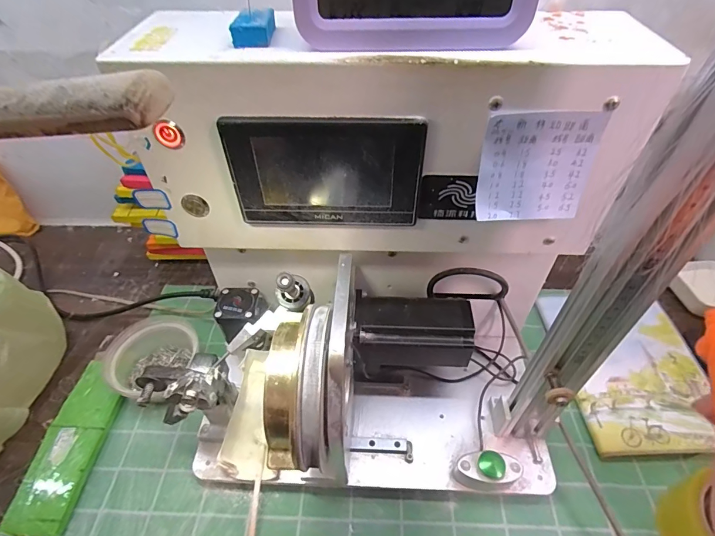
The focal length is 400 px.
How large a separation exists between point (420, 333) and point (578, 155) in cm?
19.4

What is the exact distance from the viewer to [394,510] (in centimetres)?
37.6

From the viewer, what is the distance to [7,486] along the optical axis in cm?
39.0

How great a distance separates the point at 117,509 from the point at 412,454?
29.1 cm

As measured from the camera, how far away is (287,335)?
0.945ft

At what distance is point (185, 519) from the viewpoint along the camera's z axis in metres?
0.37

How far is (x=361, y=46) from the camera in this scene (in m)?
0.25

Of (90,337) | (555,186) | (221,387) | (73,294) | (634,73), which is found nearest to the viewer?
(634,73)

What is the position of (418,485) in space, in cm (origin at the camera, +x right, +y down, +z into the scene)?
(5.8, 20.8, 37.6)

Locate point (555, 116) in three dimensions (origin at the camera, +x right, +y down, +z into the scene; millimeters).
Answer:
(126, -96, 258)

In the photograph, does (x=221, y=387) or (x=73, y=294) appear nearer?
(x=221, y=387)

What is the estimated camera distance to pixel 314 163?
0.923 feet

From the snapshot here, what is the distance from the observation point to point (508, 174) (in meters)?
0.28

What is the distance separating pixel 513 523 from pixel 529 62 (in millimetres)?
384

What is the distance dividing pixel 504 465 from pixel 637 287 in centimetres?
20.4

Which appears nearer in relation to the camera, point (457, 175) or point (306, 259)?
point (457, 175)

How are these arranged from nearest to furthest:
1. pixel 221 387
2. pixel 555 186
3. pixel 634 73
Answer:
pixel 634 73 < pixel 555 186 < pixel 221 387

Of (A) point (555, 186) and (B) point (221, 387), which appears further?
(B) point (221, 387)

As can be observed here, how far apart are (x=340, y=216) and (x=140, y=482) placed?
1.119 ft

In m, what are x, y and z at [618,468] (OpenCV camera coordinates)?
(0.259, 0.200, 0.393)

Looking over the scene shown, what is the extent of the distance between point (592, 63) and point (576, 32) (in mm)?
49

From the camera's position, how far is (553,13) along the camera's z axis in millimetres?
297

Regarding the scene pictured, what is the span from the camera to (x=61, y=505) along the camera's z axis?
0.38 metres
